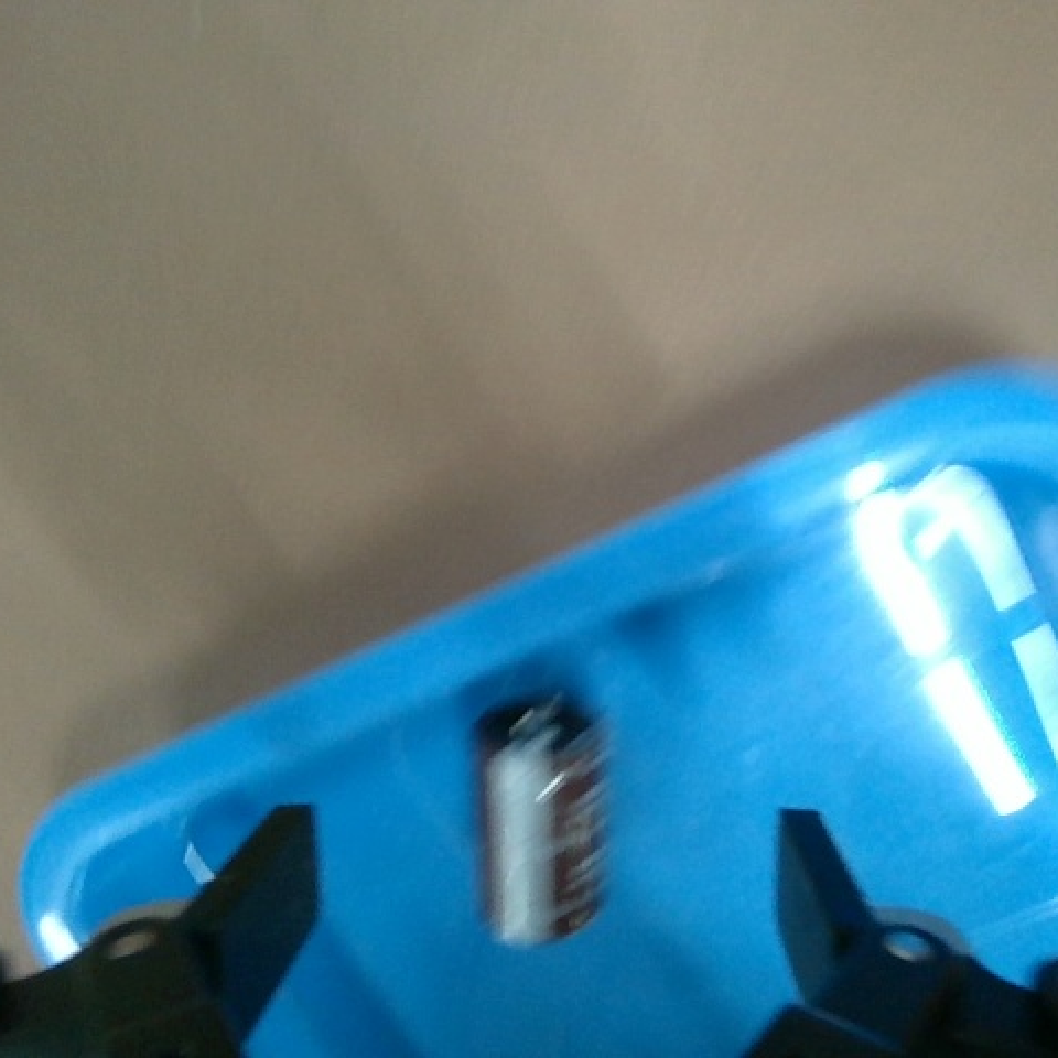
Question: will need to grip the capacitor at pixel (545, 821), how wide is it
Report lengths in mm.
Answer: about 30 mm

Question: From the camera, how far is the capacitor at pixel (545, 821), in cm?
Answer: about 19.7 cm

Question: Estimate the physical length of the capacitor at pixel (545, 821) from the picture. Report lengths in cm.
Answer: about 6.2 cm

